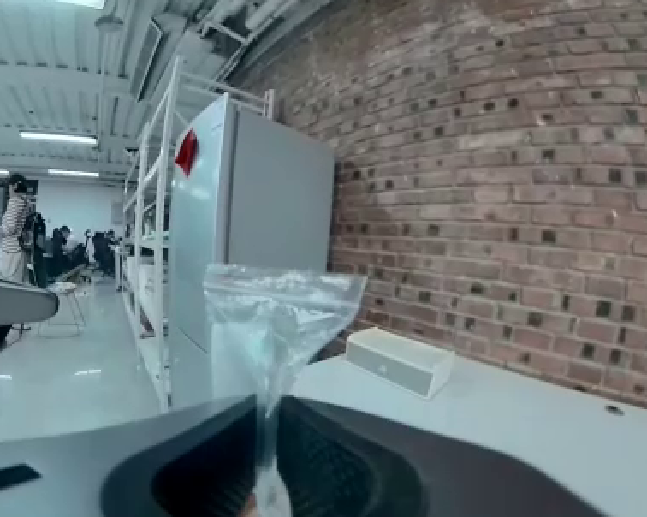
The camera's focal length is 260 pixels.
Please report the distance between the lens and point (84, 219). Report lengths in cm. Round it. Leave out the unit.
336
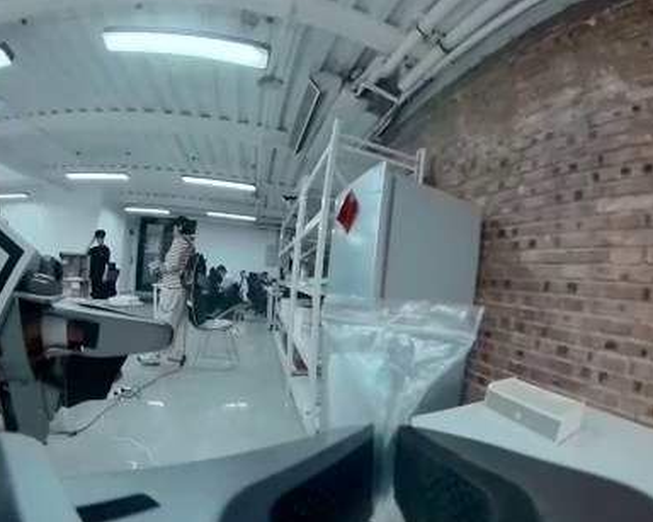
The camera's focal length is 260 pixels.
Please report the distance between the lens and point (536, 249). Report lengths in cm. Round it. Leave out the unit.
80
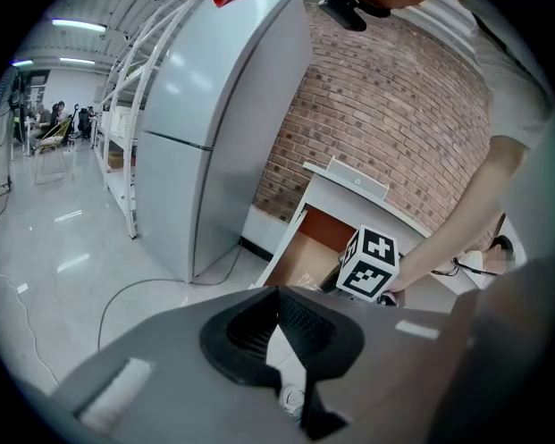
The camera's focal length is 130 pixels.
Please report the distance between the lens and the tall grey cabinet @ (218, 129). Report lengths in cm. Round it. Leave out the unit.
35
